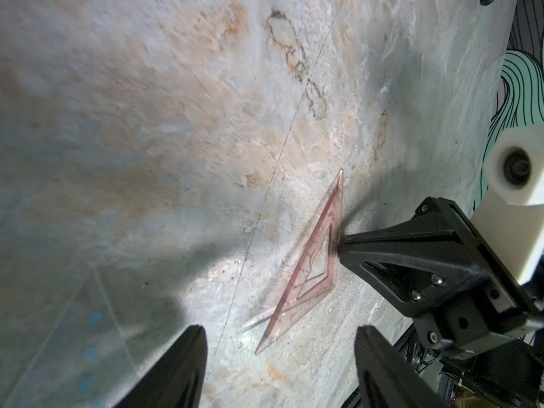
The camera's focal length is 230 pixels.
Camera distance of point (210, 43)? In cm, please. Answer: The camera is 9.1 cm from point (210, 43).
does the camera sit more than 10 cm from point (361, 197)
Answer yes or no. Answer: Yes
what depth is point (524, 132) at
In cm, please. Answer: I'd say 12.0 cm.
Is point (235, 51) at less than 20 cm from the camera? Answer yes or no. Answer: Yes
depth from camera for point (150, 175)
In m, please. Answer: I'd say 0.085 m.
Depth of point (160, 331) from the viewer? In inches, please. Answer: Its depth is about 3.8 in.
